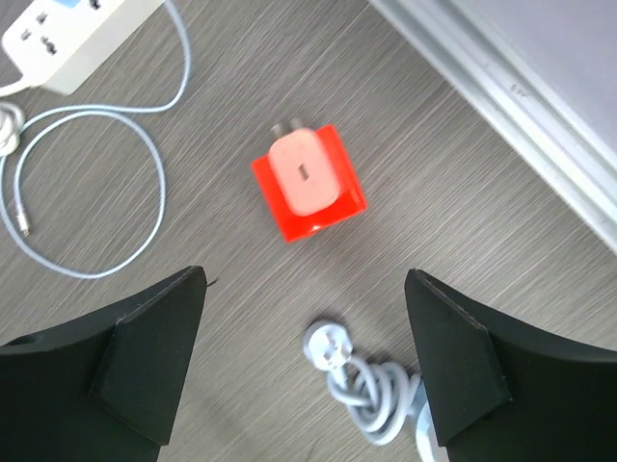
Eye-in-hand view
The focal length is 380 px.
how much to nudge the hand left or right for the socket at pixel (59, 42)
Answer: left 7.5 in
The socket at pixel (59, 42) — how far ahead of the fingertips along the approach axis?
Answer: 8.4 in
